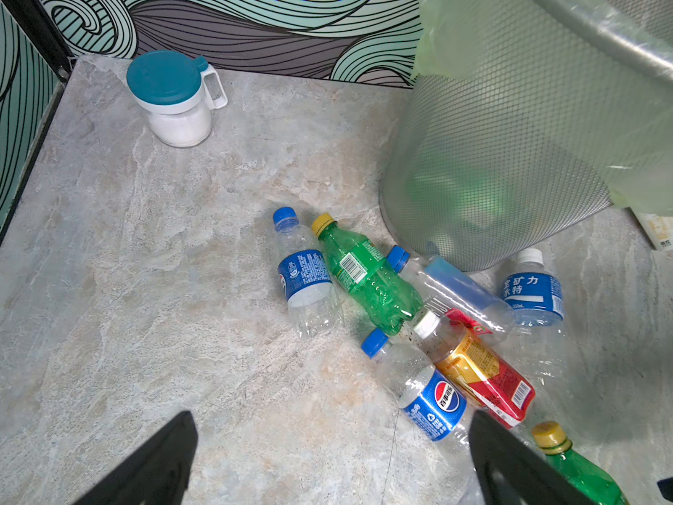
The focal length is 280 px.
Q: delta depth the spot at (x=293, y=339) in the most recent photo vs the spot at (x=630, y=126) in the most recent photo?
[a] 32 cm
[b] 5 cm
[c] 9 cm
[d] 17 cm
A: d
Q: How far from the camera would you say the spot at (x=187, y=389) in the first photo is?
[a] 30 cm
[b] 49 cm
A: a
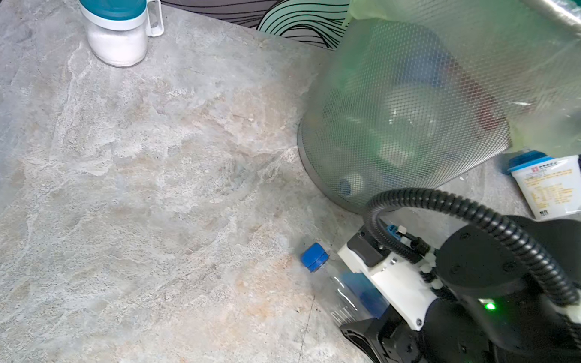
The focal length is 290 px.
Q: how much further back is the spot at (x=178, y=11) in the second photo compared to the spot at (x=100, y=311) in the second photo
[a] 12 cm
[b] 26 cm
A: b
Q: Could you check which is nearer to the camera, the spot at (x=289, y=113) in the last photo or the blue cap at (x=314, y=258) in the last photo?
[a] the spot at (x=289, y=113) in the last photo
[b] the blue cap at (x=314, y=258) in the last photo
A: b
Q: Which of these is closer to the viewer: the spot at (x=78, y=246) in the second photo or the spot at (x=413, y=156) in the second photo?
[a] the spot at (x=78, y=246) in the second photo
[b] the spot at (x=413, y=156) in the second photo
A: a
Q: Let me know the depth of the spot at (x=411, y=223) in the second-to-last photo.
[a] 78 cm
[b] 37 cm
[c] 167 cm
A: b
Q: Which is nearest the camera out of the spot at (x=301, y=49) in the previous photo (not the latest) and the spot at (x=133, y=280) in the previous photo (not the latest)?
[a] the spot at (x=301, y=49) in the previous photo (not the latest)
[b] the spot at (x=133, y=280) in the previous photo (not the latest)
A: b
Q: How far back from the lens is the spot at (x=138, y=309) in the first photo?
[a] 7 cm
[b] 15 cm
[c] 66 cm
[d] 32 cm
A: d
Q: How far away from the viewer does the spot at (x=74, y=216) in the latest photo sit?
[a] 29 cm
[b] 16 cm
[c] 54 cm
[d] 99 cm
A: a
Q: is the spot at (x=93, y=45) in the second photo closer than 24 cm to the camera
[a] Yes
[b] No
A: b
